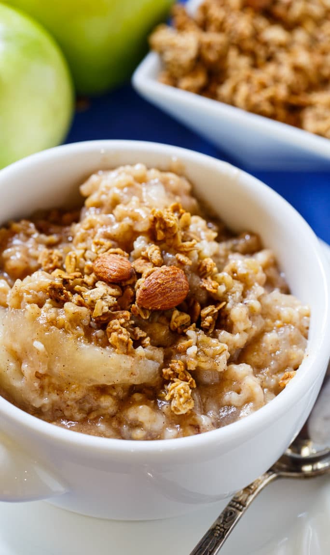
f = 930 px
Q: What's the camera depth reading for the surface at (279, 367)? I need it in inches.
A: 13.2 in
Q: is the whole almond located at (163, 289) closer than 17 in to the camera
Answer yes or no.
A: yes
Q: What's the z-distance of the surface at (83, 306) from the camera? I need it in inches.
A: 13.0 in
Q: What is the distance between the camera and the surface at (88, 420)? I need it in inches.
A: 12.5 in
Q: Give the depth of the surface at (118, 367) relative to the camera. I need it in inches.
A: 12.4 in
